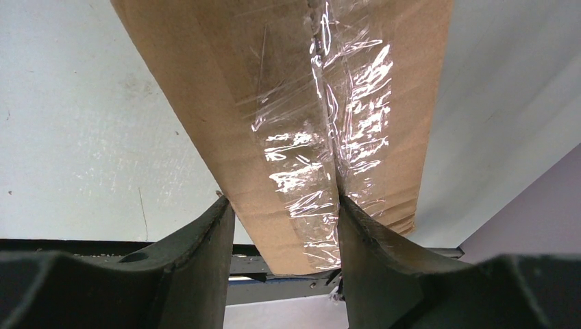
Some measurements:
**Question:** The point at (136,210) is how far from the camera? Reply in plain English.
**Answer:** From the viewpoint of this photo, the point at (136,210) is 267 millimetres away.

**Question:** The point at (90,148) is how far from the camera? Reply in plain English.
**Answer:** From the viewpoint of this photo, the point at (90,148) is 214 millimetres away.

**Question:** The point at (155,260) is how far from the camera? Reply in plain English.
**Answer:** From the viewpoint of this photo, the point at (155,260) is 69 millimetres away.

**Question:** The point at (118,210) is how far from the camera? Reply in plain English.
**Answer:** From the viewpoint of this photo, the point at (118,210) is 260 millimetres away.

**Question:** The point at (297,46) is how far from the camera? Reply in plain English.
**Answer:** From the viewpoint of this photo, the point at (297,46) is 94 millimetres away.

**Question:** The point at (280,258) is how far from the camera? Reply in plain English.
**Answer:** From the viewpoint of this photo, the point at (280,258) is 169 millimetres away.

